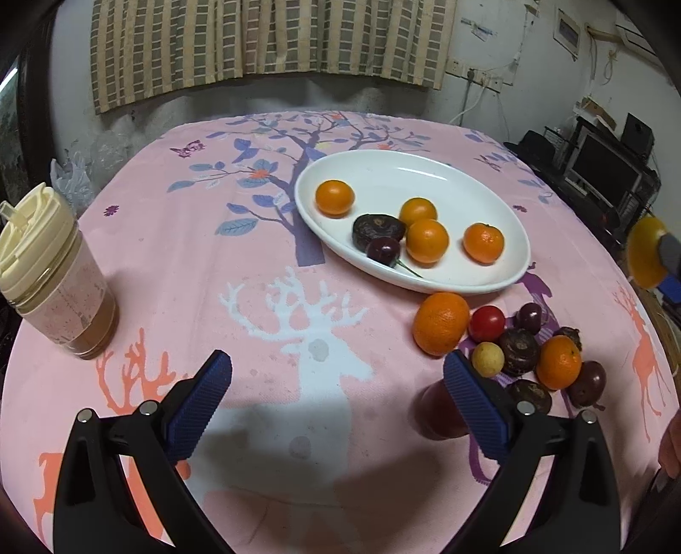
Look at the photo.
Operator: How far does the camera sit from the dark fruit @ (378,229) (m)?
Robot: The dark fruit @ (378,229) sits about 0.213 metres away.
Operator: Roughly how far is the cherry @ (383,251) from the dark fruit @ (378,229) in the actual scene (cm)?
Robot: Roughly 3.3 centimetres.
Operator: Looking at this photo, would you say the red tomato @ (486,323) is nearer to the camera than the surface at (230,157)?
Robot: Yes
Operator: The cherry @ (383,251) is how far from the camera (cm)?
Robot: Roughly 18.8 centimetres from the viewpoint.
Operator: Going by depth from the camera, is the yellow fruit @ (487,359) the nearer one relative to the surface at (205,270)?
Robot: Yes
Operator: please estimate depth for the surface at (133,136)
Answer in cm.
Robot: Approximately 76.0 centimetres.
